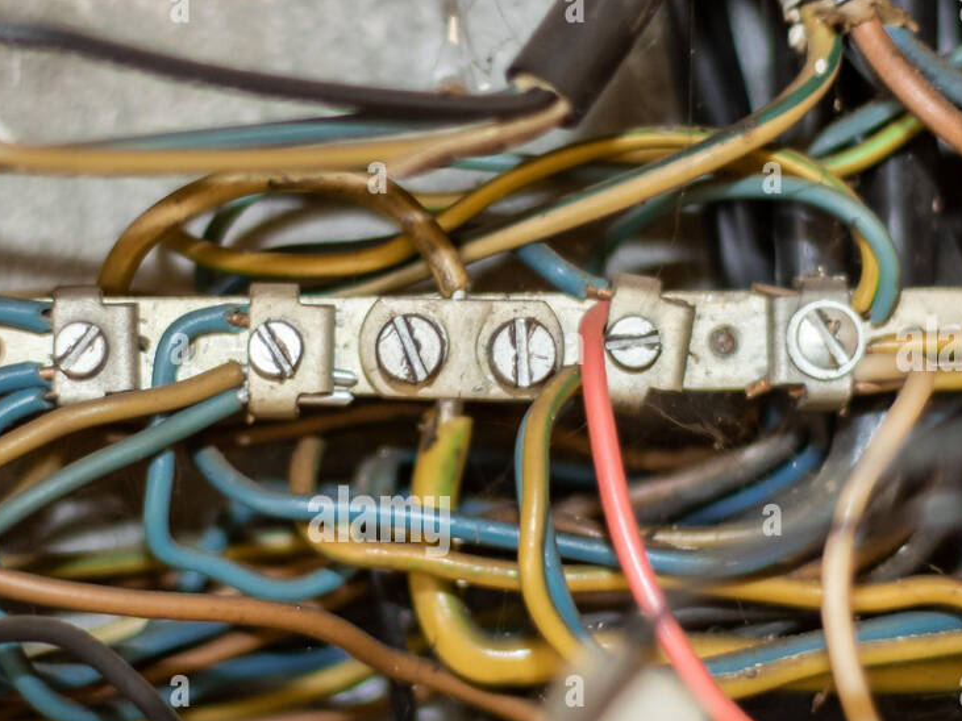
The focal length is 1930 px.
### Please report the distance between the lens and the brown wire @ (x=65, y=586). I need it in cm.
22.7 cm

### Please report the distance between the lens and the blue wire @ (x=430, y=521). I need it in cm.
22.9 cm

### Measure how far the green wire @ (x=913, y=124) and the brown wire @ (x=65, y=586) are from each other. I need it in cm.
11.8 cm

